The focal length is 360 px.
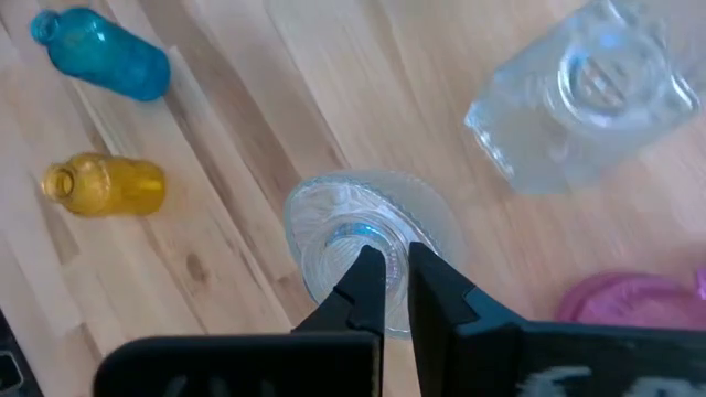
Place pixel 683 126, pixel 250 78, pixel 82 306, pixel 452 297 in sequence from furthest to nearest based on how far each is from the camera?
1. pixel 82 306
2. pixel 250 78
3. pixel 683 126
4. pixel 452 297

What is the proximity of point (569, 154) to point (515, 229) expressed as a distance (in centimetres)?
7.8

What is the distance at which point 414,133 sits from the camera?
20.0 centimetres

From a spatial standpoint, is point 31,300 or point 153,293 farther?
point 31,300

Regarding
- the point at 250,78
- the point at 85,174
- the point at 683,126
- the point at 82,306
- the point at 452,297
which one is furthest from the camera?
the point at 82,306

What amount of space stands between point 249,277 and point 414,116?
26.0cm

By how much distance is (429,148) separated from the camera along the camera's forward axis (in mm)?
199

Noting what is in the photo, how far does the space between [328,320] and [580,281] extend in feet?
0.569

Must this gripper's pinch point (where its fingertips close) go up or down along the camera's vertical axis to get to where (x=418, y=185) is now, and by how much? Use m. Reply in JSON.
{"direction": "up", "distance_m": 0.025}

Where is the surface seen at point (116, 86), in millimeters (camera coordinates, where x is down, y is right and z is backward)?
(-111, -241, -352)

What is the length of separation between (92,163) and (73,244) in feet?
0.530

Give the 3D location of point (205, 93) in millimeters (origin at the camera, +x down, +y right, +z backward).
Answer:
(-113, -165, -384)

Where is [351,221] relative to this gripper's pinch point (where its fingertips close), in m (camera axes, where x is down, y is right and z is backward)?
(-0.010, -0.013, -0.022)

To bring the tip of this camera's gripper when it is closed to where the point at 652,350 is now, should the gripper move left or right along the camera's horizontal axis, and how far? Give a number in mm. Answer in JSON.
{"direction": "right", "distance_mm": 18}

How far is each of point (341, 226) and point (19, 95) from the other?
51.6cm

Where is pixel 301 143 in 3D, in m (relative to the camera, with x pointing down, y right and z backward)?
(-0.055, -0.058, -0.364)

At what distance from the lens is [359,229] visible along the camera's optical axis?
0.424 ft

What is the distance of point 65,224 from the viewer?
414 mm

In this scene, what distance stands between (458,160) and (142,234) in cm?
36.2

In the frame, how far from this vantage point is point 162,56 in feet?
1.254

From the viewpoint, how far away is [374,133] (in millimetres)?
204

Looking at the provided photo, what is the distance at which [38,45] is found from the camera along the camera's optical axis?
42.2 centimetres

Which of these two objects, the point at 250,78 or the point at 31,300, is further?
the point at 31,300

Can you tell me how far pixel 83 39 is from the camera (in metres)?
0.304

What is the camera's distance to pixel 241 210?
37.6cm

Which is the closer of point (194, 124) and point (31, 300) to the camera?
point (194, 124)

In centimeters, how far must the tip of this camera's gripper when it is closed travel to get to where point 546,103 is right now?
7.3
